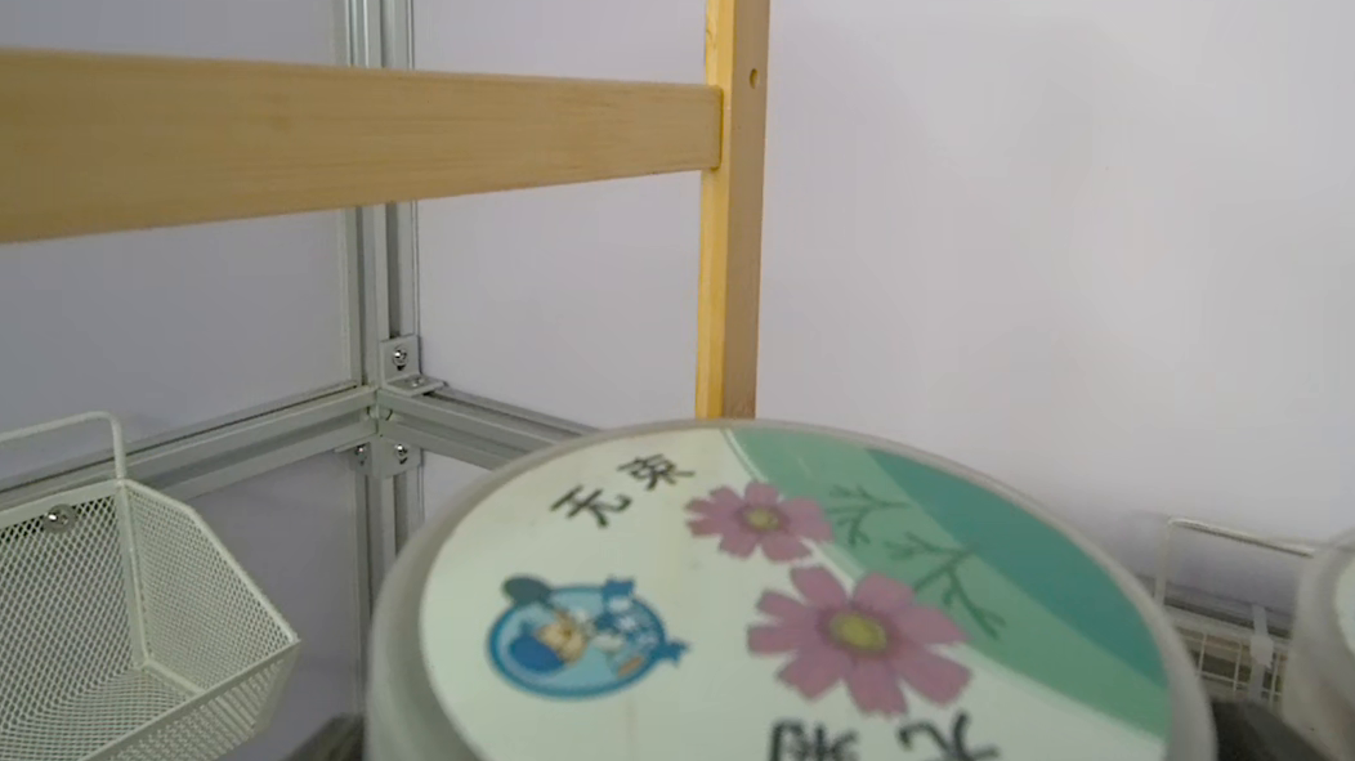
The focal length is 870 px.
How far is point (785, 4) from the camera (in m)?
0.43
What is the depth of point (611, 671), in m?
0.08
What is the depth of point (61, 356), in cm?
43.4
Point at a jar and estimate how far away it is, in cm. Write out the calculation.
Pixel: (791, 738)
Opposite edges: (367, 736), (1211, 736)
Apparent size = 1211 - 367 = 844 px
Real size: about 7.3 cm
Distance = focal length * real size / apparent size = 870 * 7.3 / 844 = 7.5 cm
